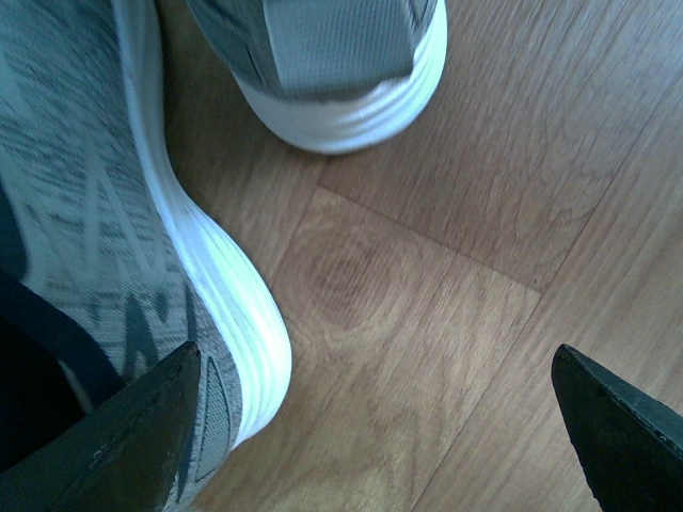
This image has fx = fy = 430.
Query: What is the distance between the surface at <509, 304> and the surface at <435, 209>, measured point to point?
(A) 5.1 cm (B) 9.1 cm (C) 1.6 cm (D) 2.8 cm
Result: (A) 5.1 cm
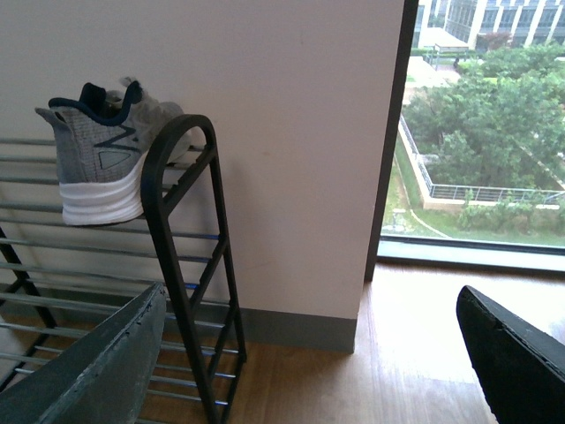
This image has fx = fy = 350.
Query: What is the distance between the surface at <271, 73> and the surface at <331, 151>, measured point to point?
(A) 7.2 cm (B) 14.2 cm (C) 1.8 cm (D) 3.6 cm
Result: (B) 14.2 cm
